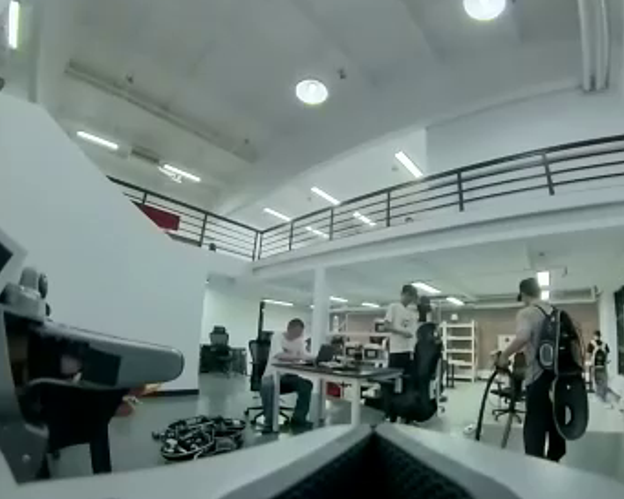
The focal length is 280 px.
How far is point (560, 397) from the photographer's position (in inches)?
44.83

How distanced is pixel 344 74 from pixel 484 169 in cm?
338.8

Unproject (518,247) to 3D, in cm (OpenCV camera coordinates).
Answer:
(284.5, -10.2, 316.8)

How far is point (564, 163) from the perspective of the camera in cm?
277.8

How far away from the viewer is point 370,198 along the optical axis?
5316 mm

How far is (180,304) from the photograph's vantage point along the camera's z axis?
4.383 m

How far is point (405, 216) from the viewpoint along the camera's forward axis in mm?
4502

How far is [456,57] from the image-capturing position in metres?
4.045

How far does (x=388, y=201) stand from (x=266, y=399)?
12.348ft

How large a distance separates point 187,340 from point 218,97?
17.473ft

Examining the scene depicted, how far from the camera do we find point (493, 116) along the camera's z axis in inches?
150.57

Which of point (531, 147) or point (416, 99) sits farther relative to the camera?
point (416, 99)

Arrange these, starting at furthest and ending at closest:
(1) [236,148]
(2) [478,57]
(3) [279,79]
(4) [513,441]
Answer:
(1) [236,148], (3) [279,79], (2) [478,57], (4) [513,441]

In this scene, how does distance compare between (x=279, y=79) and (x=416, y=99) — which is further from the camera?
(x=279, y=79)

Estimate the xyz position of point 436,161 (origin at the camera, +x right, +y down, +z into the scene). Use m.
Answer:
(2.085, -1.580, 4.397)

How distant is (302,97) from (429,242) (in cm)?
324.8

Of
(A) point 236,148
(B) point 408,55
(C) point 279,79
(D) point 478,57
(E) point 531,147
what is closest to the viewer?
(E) point 531,147

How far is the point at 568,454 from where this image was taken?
1346mm

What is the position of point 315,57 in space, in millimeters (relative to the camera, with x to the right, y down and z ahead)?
(-66, -3753, 4991)

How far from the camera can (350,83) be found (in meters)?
5.369

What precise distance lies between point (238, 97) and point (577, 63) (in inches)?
260.41

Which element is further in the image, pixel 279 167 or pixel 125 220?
pixel 279 167

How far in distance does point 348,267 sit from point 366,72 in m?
3.919
